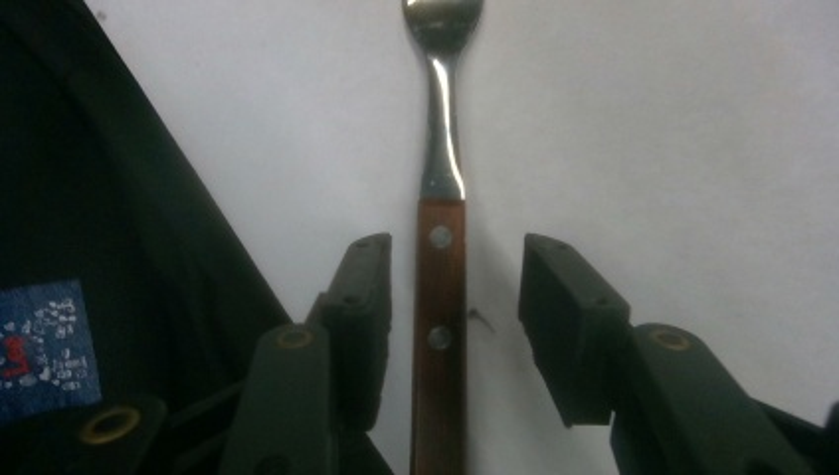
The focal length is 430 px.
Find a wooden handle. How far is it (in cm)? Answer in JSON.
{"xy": [438, 438], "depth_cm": 9.7}
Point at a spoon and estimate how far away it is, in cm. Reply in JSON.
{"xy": [442, 20], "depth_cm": 12.1}
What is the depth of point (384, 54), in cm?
12.8
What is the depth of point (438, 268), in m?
0.12
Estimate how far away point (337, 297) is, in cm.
7.7
